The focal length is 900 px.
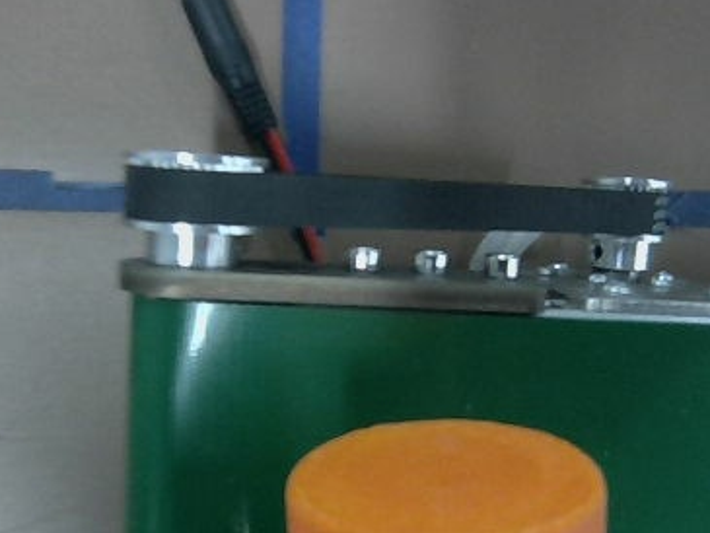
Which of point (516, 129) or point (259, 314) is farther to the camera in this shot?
point (516, 129)

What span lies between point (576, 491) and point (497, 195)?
0.253 ft

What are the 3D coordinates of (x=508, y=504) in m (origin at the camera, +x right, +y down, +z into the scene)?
(0.022, 0.034, 0.127)

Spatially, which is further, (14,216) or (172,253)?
(14,216)

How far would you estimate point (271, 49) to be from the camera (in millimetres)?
236

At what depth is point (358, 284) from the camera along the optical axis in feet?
0.562

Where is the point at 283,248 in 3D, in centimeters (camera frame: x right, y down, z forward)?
(-1.9, -0.5, 24.1)

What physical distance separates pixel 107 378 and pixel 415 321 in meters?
0.104

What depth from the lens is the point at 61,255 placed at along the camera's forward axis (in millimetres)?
235

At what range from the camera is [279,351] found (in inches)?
6.73

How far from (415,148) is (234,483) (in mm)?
109

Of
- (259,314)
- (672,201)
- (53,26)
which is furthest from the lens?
(672,201)

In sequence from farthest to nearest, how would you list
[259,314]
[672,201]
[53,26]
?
[672,201]
[53,26]
[259,314]

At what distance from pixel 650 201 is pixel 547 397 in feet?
0.192

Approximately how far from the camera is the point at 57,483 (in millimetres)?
242

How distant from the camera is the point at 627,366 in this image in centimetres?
18.0

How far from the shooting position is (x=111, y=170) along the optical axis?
0.769 ft

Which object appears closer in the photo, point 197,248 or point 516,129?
point 197,248

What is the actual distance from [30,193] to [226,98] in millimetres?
55

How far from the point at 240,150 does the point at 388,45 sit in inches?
1.85

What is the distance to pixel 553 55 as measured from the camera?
0.804 feet

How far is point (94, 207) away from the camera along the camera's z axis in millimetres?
235

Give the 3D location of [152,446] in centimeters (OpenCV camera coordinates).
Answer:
(-3.9, 3.5, 17.2)
